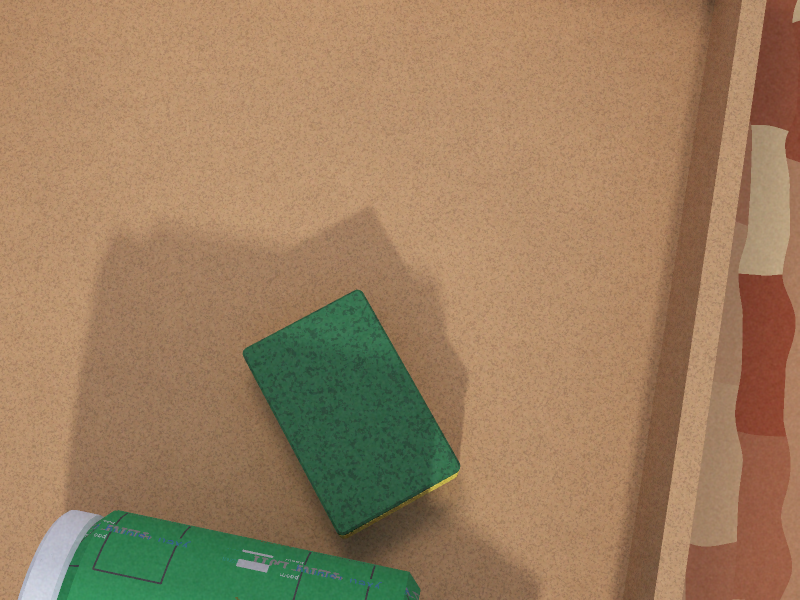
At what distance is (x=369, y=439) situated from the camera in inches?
21.36

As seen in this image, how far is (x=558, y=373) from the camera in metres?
0.576

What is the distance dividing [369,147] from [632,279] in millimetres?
145

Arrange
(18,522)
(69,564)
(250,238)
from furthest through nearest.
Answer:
(250,238) → (18,522) → (69,564)

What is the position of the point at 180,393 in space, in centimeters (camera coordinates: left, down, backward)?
(10.4, 4.4, -57.4)

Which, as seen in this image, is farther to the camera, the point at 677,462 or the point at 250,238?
the point at 250,238

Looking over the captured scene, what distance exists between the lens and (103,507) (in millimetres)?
560

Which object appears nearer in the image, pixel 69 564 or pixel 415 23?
pixel 69 564

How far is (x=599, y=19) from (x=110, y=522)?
34.8cm

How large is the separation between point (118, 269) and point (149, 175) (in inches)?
1.98

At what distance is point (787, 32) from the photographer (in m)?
0.626

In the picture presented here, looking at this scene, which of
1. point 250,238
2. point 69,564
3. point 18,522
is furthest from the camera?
point 250,238

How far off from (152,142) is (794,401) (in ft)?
1.104

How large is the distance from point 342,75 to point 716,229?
0.686 feet

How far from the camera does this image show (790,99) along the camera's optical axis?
61.6 centimetres

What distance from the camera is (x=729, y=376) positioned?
1.897 feet

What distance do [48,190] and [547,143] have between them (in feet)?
0.815

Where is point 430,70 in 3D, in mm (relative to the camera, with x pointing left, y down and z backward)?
(-15, -117, -618)

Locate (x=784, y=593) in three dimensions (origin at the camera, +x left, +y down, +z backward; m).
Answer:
(-0.174, 0.133, -0.551)

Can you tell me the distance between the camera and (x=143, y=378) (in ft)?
1.889

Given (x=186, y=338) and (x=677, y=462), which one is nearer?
(x=677, y=462)

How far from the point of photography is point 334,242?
59.4 cm

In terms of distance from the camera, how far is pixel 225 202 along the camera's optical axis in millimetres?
599
